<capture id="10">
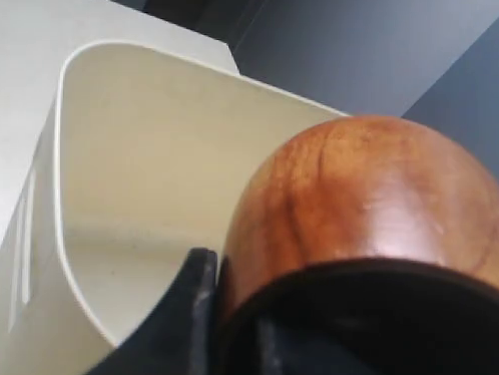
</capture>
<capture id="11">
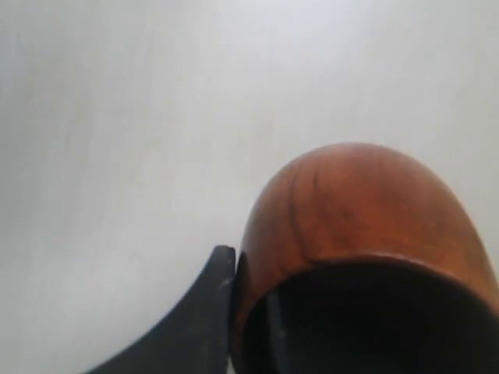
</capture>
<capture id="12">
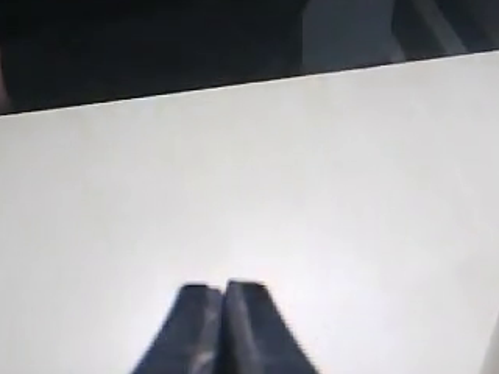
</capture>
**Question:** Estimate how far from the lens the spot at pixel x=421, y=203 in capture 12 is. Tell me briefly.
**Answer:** The spot at pixel x=421, y=203 in capture 12 sits about 0.645 m away.

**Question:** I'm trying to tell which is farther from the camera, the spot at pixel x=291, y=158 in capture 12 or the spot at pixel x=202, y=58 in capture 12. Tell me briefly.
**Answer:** The spot at pixel x=202, y=58 in capture 12 is the more distant one.

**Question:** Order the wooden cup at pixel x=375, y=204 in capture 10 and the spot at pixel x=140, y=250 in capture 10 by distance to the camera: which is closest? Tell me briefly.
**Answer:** Looks like the wooden cup at pixel x=375, y=204 in capture 10.

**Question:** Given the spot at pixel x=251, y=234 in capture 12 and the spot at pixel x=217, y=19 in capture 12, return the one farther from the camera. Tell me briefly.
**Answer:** The spot at pixel x=217, y=19 in capture 12 sits farther back.

